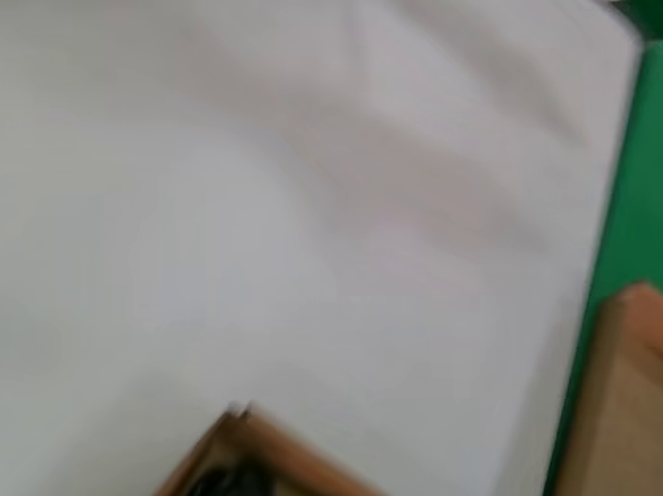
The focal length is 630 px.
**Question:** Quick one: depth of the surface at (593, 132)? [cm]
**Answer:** I'd estimate 67.4 centimetres.

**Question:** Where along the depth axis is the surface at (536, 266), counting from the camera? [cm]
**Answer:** I'd estimate 52.8 centimetres.

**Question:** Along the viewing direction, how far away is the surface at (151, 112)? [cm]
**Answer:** Roughly 43.7 centimetres.

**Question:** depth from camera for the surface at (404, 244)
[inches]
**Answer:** Roughly 18.8 inches.

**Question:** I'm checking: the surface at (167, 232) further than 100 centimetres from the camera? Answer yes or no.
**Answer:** no

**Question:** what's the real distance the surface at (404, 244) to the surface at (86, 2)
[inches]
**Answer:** Somewhere around 11.2 inches.

